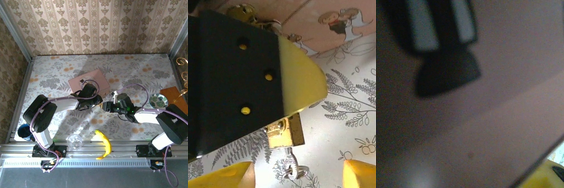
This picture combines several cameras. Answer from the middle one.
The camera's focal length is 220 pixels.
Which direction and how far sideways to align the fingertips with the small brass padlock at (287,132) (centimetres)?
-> 0.6cm left
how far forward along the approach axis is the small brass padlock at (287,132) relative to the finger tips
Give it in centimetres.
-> 2.4cm
